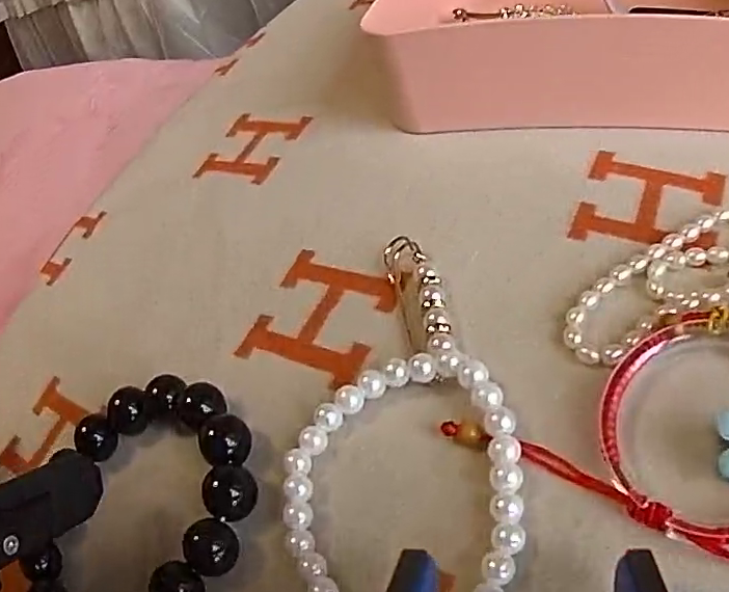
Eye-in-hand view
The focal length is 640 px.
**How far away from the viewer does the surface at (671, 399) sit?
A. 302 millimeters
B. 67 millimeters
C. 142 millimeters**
C.

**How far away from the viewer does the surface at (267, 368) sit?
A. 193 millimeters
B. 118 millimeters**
A.

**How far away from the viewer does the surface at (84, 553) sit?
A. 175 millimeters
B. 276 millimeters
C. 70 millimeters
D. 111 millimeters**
A.

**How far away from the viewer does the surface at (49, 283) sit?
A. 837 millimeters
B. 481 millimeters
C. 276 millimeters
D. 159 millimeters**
C.

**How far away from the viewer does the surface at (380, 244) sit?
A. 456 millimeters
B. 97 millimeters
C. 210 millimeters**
C.

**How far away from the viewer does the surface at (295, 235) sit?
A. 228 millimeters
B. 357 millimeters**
A.

